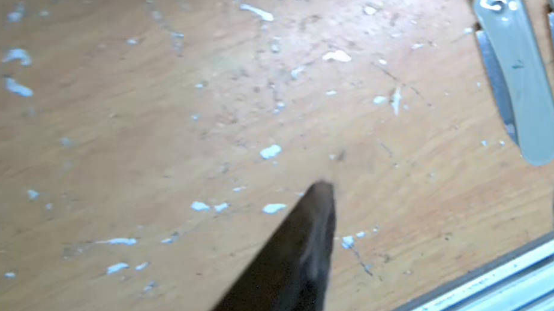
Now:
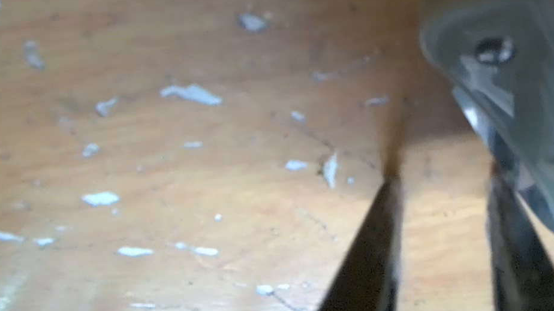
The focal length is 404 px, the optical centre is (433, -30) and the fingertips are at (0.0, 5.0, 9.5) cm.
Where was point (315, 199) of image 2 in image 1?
[386, 127]
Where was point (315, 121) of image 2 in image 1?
[389, 64]
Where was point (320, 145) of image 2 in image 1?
[392, 80]
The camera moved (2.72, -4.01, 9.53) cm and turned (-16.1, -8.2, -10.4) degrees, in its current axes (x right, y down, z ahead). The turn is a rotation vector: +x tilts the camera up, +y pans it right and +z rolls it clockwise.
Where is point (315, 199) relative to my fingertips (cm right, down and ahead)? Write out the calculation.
In image 1: (386, 127)
Lens distortion: small
Without the rotation = (386, 127) rotated by (16.1, 8.2, 10.4) degrees = (429, 1)
Disparity in y = 1 − 199 = -198 px
Pixels from centre = 1 − (-30) = 31 px
Depth = (focal length × move down − pixels from centre × move ahead) / disparity = (404 × (-4.01) − 31 × 9.53) / (-198) = (-1620.04 − 295.43) / (-198) = -1915.47 / (-198) = 9.7 cm
Right of the camera ≈ -2.9 cm
Down from the camera ≈ 5.2 cm
Offset = (right, down, depth) − fingertips = (-2.9, 5.2, 9.7) − (0.0, 5.0, 9.5) = (-2.9, 0.2, 0.2) cm
Would closing now pinch that exact spot? maybe
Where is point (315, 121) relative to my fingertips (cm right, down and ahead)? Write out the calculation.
In image 1: (389, 64)
Lens distortion: small
Without the rotation = (389, 64) rotated by (16.1, 8.2, 10.4) degrees = (442, -55)
Disparity in y = -55 − 121 = -176 px
Pixels from centre = -55 − (-30) = -25 px
Depth = (focal length × move down − pixels from centre × move ahead) / disparity = (404 × (-4.01) − (-25) × 9.53) / (-176) = (-1620.04 − (-238.25)) / (-176) = -1381.79 / (-176) = 7.9 cm
Right of the camera = (x − centre x) × depth / focal length = (315 − 433) × 7.9 / 404 = -2.3 cm
Down from the camera = (y − centre y) × depth / focal length = (121 − (-30)) × 7.9 / 404 = 3.0 cm
Offset = (right, down, depth) − fingertips = (-2.3, 3.0, 7.9) − (0.0, 5.0, 9.5) = (-2.3, -2.0, -1.6) cm
Would closing now pinch that exact spot? no
